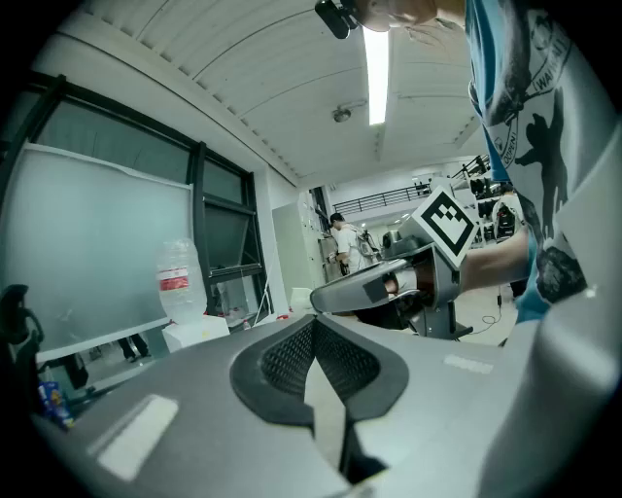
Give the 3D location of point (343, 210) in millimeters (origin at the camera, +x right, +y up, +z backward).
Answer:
(1664, 1983, -7764)

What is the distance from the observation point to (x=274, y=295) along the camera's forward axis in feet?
6.335

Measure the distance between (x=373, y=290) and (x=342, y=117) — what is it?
180.7 cm

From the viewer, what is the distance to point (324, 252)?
2.530 meters

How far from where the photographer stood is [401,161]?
255.4cm

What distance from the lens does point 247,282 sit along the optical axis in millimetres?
2007

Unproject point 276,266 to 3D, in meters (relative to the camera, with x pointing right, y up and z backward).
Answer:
(-0.490, -0.257, -1.928)

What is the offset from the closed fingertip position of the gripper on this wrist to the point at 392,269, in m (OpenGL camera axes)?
(0.067, 0.031, -0.019)

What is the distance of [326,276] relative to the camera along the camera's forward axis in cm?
246.1

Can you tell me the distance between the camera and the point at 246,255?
2.003 meters

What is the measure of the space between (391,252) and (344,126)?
2.493 m

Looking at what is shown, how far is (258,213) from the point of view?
2.038m

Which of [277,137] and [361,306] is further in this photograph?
[277,137]

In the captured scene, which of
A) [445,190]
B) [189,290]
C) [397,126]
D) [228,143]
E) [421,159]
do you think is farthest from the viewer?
[421,159]

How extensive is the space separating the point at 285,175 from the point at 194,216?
1882 mm

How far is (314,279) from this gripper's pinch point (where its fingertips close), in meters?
1.797

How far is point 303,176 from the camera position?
10.089 feet

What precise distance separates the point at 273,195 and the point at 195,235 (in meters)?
1.301

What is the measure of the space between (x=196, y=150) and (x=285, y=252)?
1.649 m

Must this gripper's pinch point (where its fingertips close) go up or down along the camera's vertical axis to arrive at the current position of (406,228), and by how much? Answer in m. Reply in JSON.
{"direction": "up", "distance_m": 0.075}

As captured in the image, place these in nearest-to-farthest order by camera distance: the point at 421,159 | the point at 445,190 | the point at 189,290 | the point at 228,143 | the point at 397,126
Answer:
the point at 445,190, the point at 189,290, the point at 228,143, the point at 397,126, the point at 421,159

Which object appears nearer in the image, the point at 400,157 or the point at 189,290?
the point at 189,290

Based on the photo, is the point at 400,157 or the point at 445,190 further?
the point at 400,157

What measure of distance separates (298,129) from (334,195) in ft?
20.713

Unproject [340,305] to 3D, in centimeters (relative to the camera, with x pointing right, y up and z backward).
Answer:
(2.7, -5.7, -13.5)

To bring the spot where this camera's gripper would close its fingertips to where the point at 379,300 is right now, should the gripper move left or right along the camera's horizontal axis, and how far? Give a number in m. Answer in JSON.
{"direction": "right", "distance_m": 0.054}

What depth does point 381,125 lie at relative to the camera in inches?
68.97
